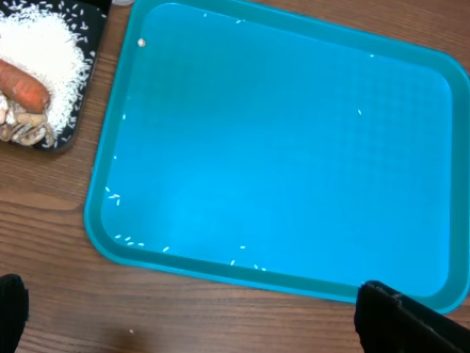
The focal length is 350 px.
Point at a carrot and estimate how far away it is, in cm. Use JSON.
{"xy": [17, 84], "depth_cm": 31.4}
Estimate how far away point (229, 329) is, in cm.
34.2
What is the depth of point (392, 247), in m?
0.38
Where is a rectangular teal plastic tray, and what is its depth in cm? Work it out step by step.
Pixel: (282, 176)
Opposite edges: (269, 288), (322, 21)
Size in pixels = sqrt((322 - 269)^2 + (288 - 21)^2) = 272 px
True size: about 30.3 cm
Distance = focal length * true size / size in pixels = 350 * 30.3 / 272 = 39.0 cm
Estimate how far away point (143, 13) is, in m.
0.38
